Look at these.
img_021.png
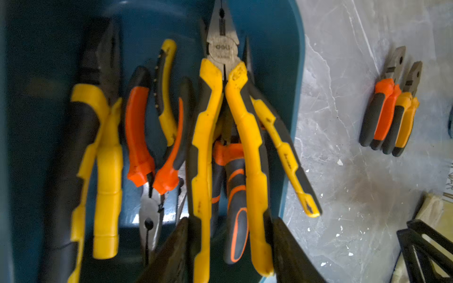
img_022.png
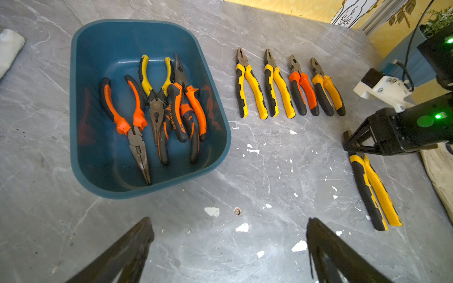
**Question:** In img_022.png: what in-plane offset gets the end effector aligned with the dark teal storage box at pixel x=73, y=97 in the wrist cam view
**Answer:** 16.5 cm left, then 4.6 cm up

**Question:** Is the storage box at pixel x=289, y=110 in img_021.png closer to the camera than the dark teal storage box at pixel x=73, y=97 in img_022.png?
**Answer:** Yes

